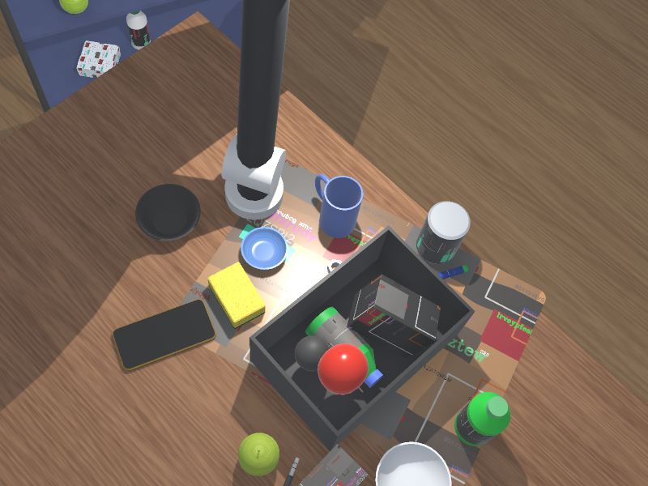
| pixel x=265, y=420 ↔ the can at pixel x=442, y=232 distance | 0.43 m |
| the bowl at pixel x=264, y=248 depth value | 1.35 m |
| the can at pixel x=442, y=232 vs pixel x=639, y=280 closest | the can at pixel x=442, y=232 |
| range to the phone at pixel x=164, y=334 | 1.26 m |
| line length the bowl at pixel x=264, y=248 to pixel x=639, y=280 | 1.21 m |
